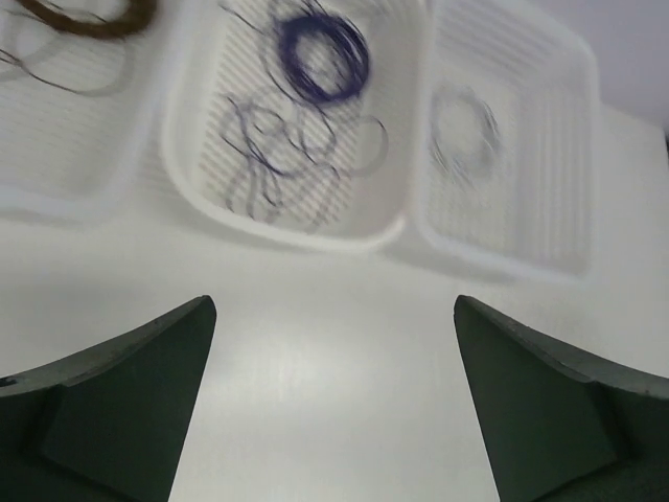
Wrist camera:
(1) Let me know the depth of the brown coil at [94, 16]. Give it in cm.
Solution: Maybe 39.7 cm.
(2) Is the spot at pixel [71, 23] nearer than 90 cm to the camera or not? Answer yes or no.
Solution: yes
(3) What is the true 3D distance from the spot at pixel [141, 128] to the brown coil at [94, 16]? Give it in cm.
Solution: Best guess: 12.0 cm.
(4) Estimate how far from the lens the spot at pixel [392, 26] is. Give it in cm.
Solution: It's 48.9 cm away.
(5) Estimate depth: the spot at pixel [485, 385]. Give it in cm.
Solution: I'd estimate 11.7 cm.
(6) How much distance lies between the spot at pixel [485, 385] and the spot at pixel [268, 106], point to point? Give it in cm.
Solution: Best guess: 41.5 cm.
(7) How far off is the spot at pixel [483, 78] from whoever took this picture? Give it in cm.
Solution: 59.0 cm.
